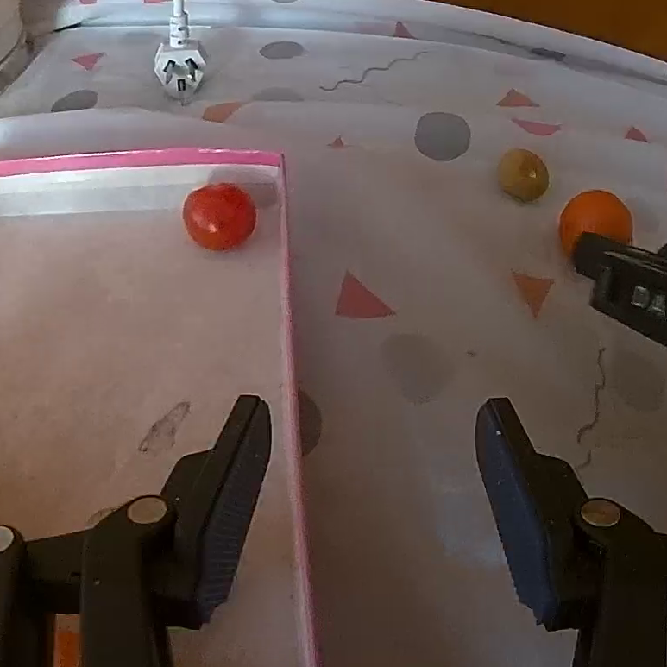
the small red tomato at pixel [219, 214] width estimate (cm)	2.9
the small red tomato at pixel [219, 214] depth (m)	0.200
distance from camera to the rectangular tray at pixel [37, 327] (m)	0.178
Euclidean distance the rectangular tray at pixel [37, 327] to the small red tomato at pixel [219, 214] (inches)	3.4
